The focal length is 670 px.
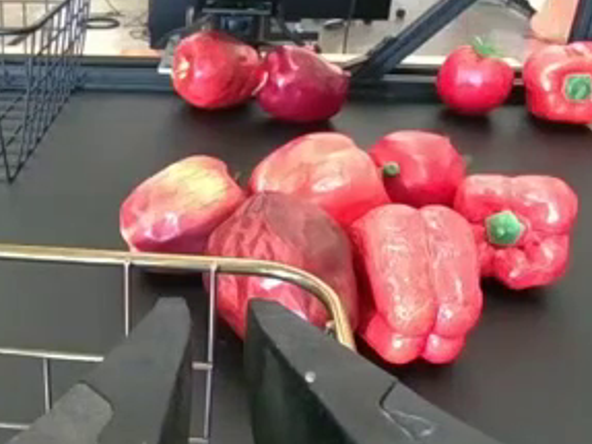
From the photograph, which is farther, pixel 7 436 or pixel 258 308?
pixel 7 436

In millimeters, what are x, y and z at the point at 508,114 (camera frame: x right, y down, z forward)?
(211, -110, 735)

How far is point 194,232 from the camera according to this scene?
37.7cm

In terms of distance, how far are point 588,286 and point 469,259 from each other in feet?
0.432

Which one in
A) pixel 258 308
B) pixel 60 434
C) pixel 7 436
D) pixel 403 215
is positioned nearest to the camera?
pixel 60 434

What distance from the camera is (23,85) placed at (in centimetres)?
68.2

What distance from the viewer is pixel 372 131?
679 mm

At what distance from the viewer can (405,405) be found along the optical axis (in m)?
0.073

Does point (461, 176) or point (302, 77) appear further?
point (302, 77)

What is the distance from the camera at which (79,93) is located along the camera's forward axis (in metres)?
0.682

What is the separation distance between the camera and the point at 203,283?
39.3 centimetres

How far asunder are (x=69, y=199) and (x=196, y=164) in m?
0.132

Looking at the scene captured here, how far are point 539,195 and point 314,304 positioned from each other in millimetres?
166

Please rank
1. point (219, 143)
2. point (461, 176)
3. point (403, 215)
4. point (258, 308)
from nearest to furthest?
point (258, 308), point (403, 215), point (461, 176), point (219, 143)

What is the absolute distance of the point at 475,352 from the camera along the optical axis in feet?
1.237

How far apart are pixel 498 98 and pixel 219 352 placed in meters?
0.488

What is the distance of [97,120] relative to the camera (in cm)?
61.2

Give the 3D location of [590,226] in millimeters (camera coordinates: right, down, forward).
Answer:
(204, 2, 524)

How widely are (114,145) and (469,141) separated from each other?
32.7 centimetres

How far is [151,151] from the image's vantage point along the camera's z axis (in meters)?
0.559

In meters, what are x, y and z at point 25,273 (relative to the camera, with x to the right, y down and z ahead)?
(-0.162, 0.031, 0.381)

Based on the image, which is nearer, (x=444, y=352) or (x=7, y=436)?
(x=7, y=436)
